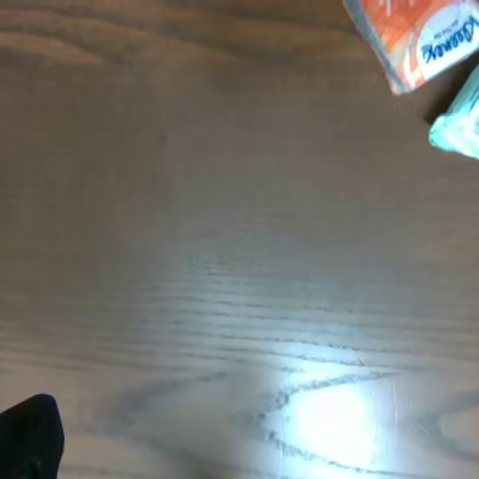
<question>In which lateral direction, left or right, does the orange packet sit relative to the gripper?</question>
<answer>Right.</answer>
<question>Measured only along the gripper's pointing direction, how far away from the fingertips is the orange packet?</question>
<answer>6.4 inches.</answer>
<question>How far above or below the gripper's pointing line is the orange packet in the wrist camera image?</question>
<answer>Up 2.8 inches.</answer>
